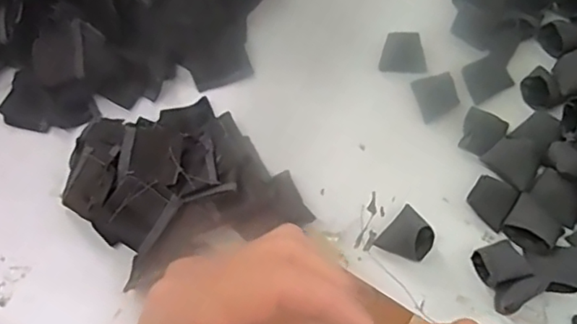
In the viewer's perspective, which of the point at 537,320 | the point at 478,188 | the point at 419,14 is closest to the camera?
the point at 537,320

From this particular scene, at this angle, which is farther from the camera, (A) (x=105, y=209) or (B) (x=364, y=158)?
(B) (x=364, y=158)

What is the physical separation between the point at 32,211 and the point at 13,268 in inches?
1.94

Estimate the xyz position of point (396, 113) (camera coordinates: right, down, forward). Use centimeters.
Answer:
(9.6, -4.3, 51.4)

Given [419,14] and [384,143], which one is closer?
[384,143]

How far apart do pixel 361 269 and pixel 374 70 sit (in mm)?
189

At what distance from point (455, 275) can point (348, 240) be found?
8.7 centimetres

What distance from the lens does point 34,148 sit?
507mm

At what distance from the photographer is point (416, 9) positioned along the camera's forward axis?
1.868 feet

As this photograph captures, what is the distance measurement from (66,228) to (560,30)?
46.1cm

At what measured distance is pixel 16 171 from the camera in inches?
19.66

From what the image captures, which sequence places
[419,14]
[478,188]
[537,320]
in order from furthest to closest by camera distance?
[419,14] → [478,188] → [537,320]

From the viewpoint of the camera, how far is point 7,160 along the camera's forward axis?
0.505 m

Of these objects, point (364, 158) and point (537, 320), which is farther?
point (364, 158)

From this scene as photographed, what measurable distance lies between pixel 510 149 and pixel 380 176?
108mm

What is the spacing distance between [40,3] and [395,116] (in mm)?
335

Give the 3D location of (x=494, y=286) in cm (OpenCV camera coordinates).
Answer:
(15.2, 9.2, 42.4)

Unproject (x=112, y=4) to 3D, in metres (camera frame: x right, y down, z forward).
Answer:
(-0.157, -0.140, 0.514)

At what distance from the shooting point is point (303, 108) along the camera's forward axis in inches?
20.41

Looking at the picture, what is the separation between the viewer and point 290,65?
0.542 metres

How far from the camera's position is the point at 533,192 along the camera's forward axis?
471mm

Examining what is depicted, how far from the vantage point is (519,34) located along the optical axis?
52.6cm

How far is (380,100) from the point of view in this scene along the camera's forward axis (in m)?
0.520
